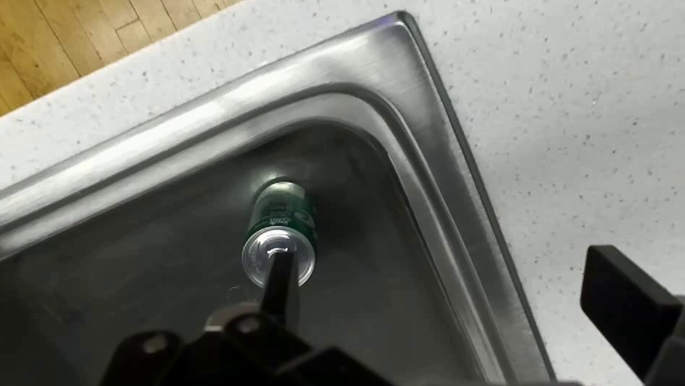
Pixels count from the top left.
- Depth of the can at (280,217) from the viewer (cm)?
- 32.0 centimeters.
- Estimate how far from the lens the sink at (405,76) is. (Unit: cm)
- 33.4 centimeters.
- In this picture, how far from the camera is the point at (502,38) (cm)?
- 33.6 centimeters.
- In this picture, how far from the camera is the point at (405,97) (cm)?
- 33.8 centimeters.
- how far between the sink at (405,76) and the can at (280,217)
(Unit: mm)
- 116 millimeters.
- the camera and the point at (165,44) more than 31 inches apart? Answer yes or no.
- No.
